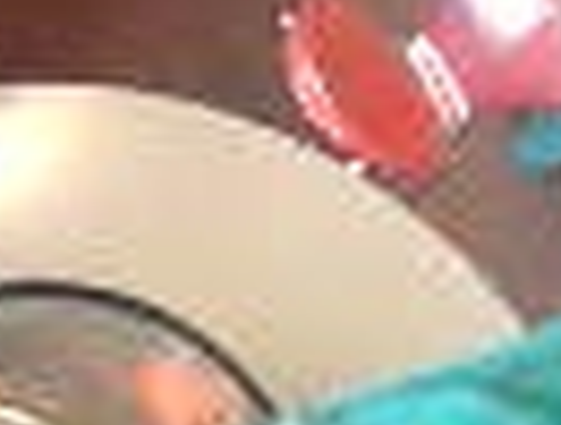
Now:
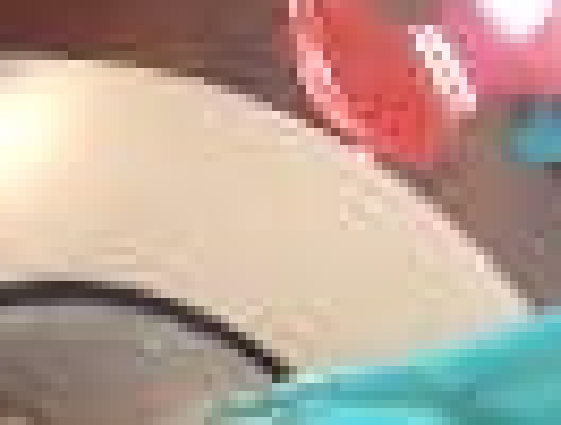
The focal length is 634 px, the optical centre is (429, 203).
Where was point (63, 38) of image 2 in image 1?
[62, 59]
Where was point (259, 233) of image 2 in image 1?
[247, 243]
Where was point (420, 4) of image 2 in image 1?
[412, 14]
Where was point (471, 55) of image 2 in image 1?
[463, 63]
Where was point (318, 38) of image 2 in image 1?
[311, 51]
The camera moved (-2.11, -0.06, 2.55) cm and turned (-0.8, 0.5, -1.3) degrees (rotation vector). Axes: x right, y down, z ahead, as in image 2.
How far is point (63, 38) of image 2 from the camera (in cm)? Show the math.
Match in image 1: (62, 59)
Lens distortion: too large to triangulate
Depth ≈ 125.7 cm
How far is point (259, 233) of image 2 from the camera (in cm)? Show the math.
Match in image 1: (247, 243)
Lens distortion: small
Corrected for the turn = (247, 243) rotated by (0.8, -0.5, 1.3) degrees = (240, 230)
Parallax in x = 240 − 259 = -19 px
Pixels from centre = 240 − 429 = -189 px
Depth = (focal length × move right − pixels from centre × move ahead) / parallax = (634 × (-2.11) − (-189) × 2.55) / (-19) = (-1337.74 − (-481.95)) / (-19) = -855.79 / (-19) = 45.0 cm
